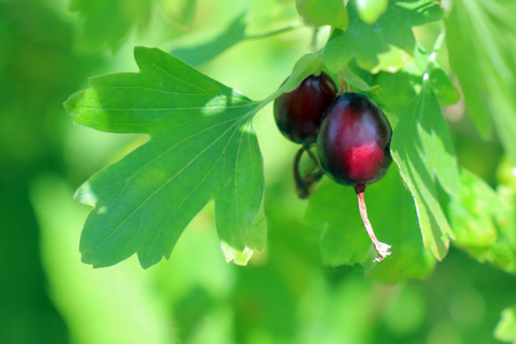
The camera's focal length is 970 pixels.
- Width across the dark red berry at (354, 141), please. Answer in metres.
- about 0.009 m
- What distance is the green leaf at (171, 162) from the camera at? Answer in metres.
- about 0.131 m
- teleop here, will the green leaf at (171, 162) fit between the pads at 0.06 m open?
- yes
